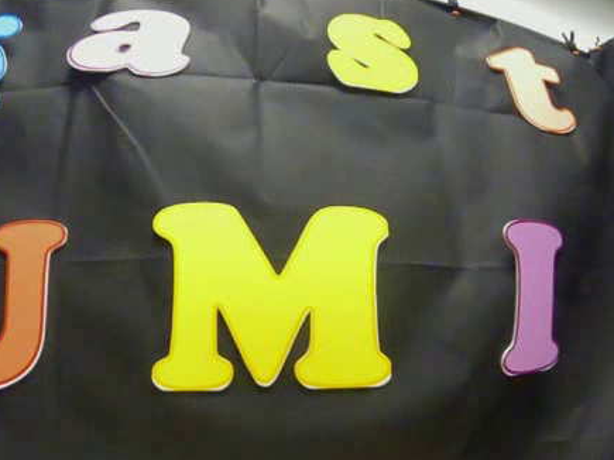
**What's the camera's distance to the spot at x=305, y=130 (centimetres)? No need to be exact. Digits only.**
71

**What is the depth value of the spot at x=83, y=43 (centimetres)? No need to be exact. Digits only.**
71

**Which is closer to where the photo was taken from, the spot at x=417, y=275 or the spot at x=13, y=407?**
spot at x=13, y=407

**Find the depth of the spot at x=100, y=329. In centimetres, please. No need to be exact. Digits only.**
54

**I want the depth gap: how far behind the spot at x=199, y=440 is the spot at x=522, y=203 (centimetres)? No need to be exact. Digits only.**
22

